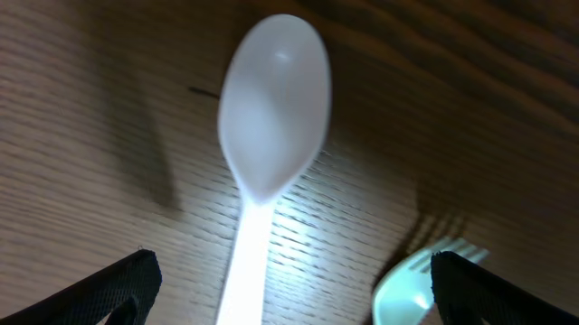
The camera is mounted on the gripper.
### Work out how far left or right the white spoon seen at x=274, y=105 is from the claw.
Just about 0.005 meters left.

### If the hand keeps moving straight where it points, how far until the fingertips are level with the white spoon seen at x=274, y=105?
0.022 meters.

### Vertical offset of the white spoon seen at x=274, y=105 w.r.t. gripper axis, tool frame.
Shift 0.047 meters up to line up.

